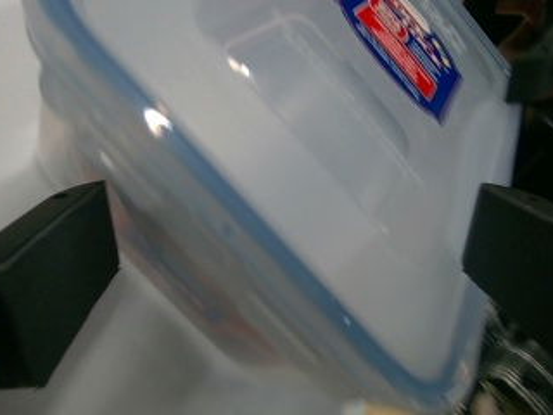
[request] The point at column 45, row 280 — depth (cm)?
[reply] 6.3
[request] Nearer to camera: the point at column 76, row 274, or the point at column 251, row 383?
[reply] point at column 76, row 274
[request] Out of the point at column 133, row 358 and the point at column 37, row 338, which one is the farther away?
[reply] point at column 133, row 358
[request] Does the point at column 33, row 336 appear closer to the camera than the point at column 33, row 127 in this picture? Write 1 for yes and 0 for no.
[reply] 1
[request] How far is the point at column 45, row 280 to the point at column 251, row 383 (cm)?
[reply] 8.3
